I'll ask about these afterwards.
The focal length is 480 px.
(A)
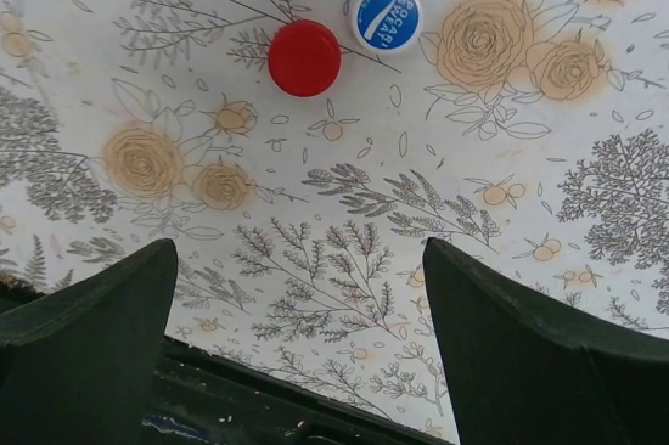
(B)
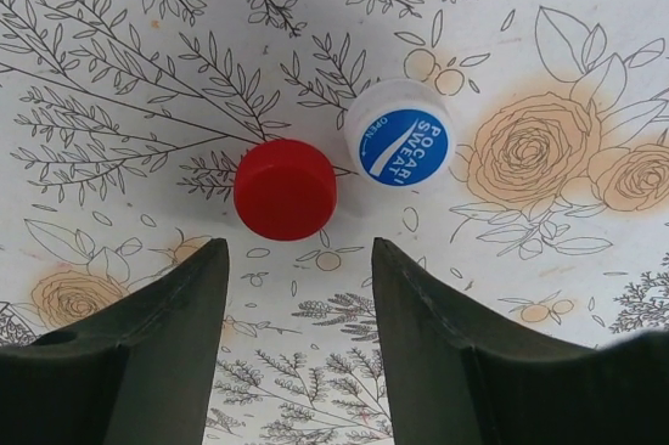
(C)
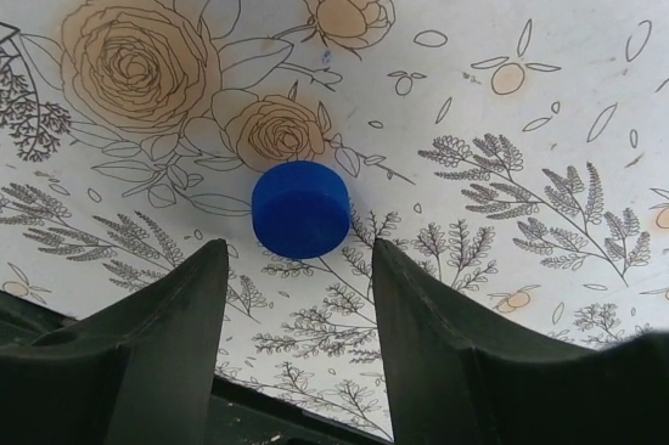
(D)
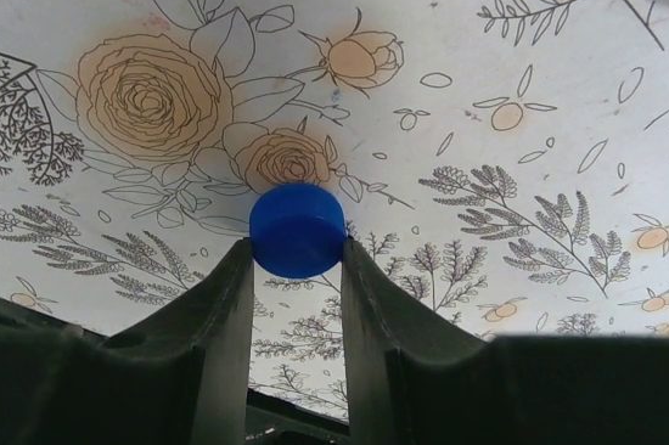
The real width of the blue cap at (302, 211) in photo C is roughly 2.9 centimetres.
